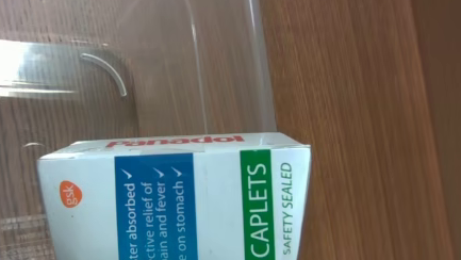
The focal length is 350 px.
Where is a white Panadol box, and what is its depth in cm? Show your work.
Position in the image: (175, 209)
Endpoints: (54, 245), (298, 245)
Size in pixels = 298 − 54 = 244 px
True size ≈ 4.9 cm
Depth = focal length × true size / size in pixels = 350 × 4.9 / 244 = 7.0 cm
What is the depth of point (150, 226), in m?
0.067
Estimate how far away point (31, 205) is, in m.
0.169
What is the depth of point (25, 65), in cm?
17.3
